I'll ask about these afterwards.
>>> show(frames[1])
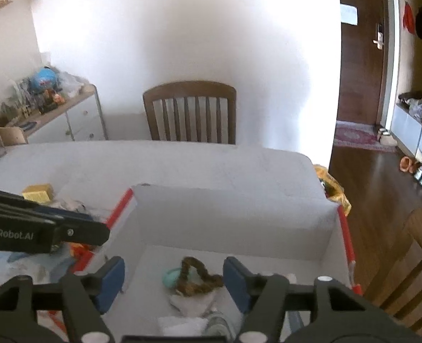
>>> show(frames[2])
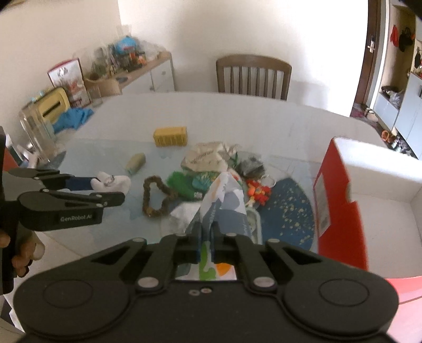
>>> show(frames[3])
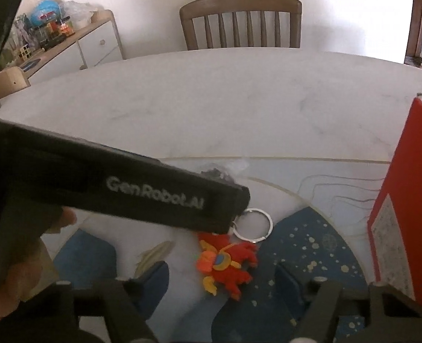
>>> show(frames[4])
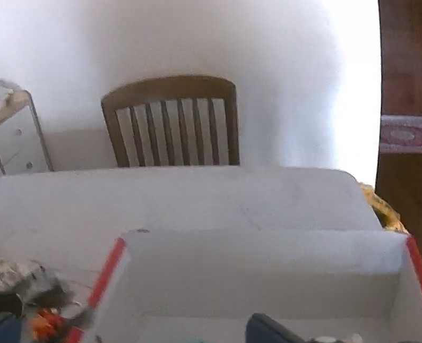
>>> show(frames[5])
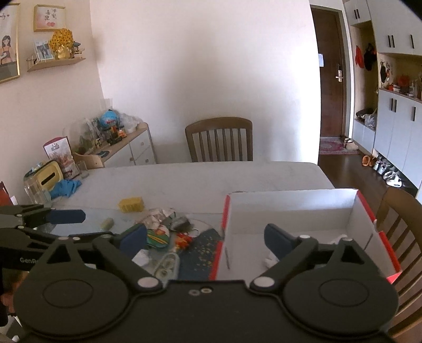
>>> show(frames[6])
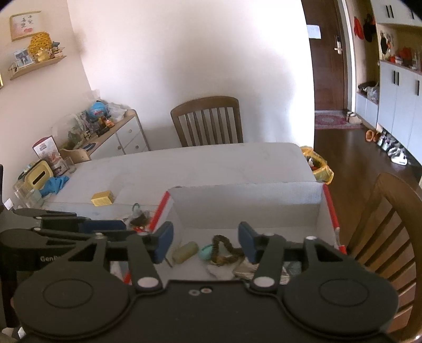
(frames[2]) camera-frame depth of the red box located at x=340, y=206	20 centimetres.
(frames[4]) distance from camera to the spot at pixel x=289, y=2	120 centimetres.
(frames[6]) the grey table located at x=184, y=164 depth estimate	63 centimetres.
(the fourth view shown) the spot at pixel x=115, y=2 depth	123 centimetres.
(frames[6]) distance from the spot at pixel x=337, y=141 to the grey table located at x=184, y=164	204 centimetres.
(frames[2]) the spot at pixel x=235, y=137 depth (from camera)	43 centimetres.
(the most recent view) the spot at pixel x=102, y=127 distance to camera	119 centimetres.
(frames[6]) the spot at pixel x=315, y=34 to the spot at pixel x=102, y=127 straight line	274 centimetres.
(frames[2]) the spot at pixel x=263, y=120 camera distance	48 centimetres.
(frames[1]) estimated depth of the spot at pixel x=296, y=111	129 centimetres.
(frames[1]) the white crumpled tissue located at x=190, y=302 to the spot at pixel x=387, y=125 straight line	309 centimetres.
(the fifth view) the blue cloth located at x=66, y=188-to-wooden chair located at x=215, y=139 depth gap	64 centimetres.
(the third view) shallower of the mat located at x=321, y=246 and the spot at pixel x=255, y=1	The mat located at x=321, y=246.
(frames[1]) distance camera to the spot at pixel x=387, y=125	251 centimetres.
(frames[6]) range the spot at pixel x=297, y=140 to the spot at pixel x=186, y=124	80 centimetres.
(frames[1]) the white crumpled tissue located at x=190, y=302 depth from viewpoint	28 centimetres.
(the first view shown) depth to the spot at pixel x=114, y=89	136 centimetres.
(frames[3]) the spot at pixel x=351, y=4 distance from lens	85 centimetres.
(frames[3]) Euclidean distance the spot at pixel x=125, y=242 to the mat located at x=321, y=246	15 centimetres.
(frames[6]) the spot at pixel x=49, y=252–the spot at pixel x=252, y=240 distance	14 centimetres.
